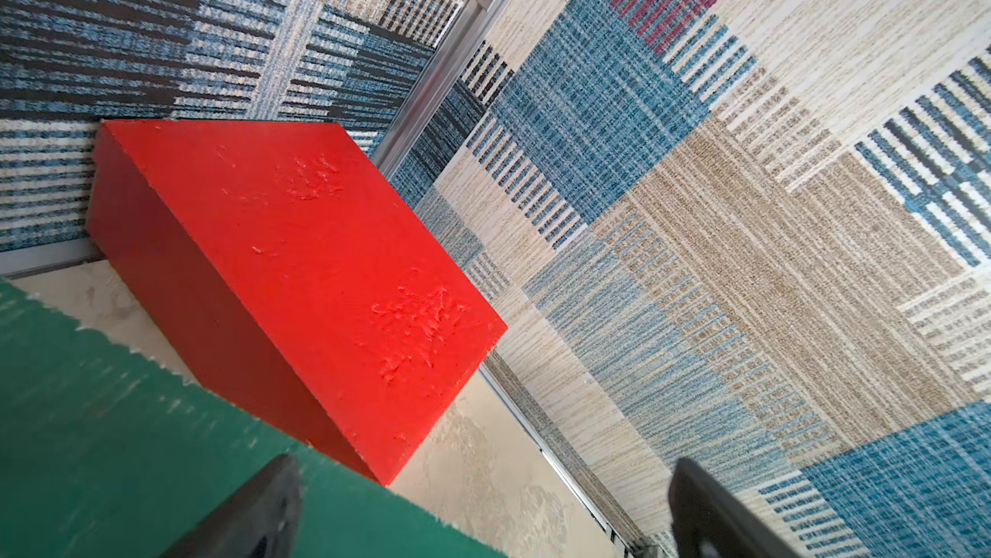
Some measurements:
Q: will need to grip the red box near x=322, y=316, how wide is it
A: Looks like 12.7 in.
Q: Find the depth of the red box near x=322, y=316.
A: 12.2 in or so.
